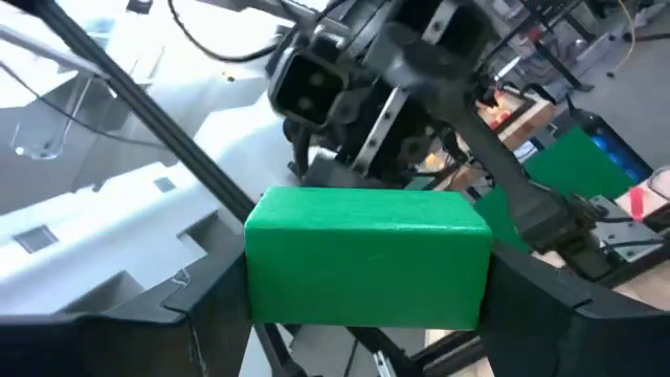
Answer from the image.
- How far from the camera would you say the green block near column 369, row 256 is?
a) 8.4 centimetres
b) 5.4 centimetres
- a
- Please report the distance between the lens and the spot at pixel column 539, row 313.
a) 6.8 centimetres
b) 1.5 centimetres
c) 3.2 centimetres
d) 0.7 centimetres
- a
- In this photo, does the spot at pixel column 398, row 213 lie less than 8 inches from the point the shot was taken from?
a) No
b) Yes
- b
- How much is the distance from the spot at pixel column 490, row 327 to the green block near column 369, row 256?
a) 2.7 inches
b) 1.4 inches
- b
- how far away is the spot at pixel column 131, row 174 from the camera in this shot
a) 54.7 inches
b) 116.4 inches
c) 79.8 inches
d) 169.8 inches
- d
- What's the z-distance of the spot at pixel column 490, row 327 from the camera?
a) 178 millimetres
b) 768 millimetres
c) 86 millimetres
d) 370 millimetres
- c
